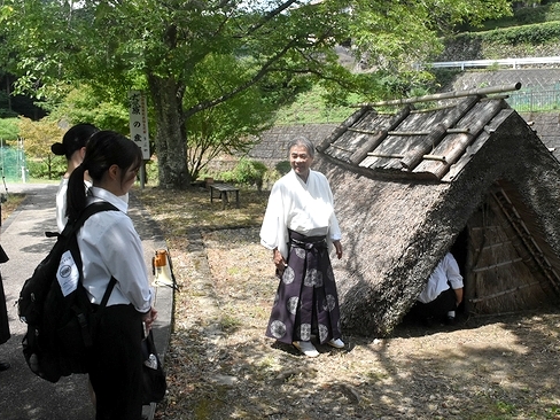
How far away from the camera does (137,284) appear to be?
2.55m

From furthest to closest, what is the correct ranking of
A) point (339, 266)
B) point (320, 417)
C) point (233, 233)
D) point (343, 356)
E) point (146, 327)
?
point (233, 233) → point (339, 266) → point (343, 356) → point (320, 417) → point (146, 327)

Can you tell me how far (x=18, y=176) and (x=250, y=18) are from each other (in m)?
14.9

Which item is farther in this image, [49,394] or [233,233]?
[233,233]

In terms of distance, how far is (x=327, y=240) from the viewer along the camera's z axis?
4922 millimetres

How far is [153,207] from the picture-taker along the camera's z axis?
1295 centimetres

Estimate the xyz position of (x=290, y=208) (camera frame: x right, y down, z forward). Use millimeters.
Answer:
(92, -14, 4676)

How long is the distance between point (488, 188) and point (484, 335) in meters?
1.42

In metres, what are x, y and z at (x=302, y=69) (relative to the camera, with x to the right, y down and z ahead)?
(0.53, -3.33, 13.34)

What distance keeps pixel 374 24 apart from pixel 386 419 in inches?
332

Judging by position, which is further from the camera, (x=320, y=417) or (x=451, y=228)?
(x=451, y=228)

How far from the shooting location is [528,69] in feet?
81.3

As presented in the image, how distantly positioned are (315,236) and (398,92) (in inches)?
371

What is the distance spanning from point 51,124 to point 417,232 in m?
21.5

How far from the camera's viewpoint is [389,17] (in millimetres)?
11023

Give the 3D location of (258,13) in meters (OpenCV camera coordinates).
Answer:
(-0.43, -4.05, 11.63)

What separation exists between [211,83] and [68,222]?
13.2 m

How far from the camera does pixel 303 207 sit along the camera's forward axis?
4.66m

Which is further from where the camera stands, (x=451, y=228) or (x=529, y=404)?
(x=451, y=228)

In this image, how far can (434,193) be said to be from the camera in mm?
4947

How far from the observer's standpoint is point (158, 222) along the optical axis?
11.1 meters

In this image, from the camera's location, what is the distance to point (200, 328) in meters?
5.42

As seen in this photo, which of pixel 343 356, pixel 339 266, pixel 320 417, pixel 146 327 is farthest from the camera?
pixel 339 266
